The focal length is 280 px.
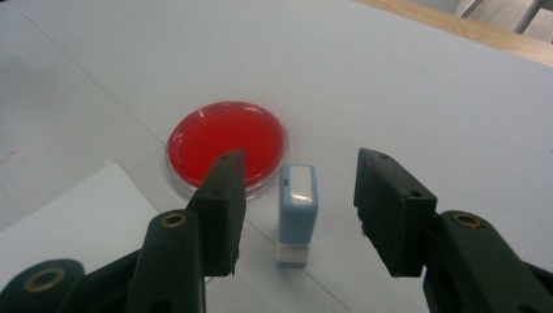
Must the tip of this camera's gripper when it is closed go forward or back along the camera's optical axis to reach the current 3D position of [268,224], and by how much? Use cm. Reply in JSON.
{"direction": "forward", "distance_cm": 4.9}

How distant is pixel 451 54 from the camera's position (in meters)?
0.271

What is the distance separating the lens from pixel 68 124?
0.711 ft

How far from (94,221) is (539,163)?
0.932ft

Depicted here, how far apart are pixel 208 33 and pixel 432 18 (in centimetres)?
27.9

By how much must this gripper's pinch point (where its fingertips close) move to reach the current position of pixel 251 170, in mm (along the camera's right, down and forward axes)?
(-23, 0, 58)

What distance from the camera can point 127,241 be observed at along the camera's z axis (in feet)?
0.512

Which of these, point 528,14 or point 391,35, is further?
point 528,14

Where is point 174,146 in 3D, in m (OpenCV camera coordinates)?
(-0.065, -0.007, 0.182)

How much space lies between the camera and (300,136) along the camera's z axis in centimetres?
20.5

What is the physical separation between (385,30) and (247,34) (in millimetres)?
148

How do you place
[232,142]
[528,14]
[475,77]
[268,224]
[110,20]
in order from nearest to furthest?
[268,224] → [232,142] → [475,77] → [110,20] → [528,14]

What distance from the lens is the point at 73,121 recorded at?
21.8 cm

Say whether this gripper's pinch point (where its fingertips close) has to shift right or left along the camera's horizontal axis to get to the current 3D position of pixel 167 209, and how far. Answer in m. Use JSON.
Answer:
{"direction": "left", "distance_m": 0.073}

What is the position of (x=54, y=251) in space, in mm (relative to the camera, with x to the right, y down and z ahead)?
(-121, 51, 153)

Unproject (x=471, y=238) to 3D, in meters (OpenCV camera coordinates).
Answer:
(0.043, 0.018, 0.061)

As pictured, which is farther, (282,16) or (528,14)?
(528,14)

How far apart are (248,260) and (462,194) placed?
0.134m

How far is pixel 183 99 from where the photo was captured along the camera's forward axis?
0.766 ft

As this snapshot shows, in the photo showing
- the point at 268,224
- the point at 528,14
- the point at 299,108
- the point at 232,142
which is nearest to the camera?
the point at 268,224

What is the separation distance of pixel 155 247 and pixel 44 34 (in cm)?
36.1

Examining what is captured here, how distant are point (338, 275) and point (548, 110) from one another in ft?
0.718

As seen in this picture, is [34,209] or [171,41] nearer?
[34,209]

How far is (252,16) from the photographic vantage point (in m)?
0.327

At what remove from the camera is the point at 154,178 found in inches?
7.23

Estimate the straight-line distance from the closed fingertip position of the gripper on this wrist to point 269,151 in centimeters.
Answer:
6.9

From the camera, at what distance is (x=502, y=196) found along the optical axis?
171 mm
